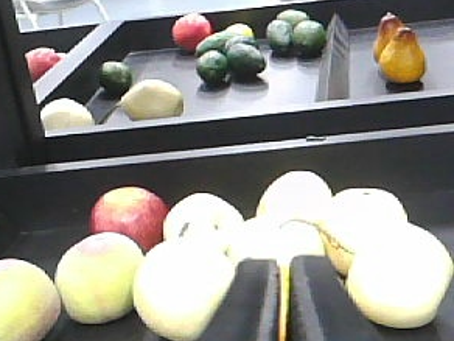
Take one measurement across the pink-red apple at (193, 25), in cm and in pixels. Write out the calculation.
Actual span ≈ 7.6 cm
Endpoints: (177, 44), (203, 16)
Span in pixels = √((203 - 177)² + (44 - 16)²) = 38 px
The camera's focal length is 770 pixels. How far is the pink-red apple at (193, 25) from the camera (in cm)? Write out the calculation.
Depth = focal length · actual span / span in pixels = 770 · 7.6 / 38 = 154.0 cm
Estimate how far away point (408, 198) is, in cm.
83.3
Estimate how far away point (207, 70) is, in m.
1.305
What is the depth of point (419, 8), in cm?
158.8
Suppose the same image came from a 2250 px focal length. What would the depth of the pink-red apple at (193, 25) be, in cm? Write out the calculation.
Depth = focal length · actual span / span in pixels = 2250 · 7.6 / 38 = 450.0 cm
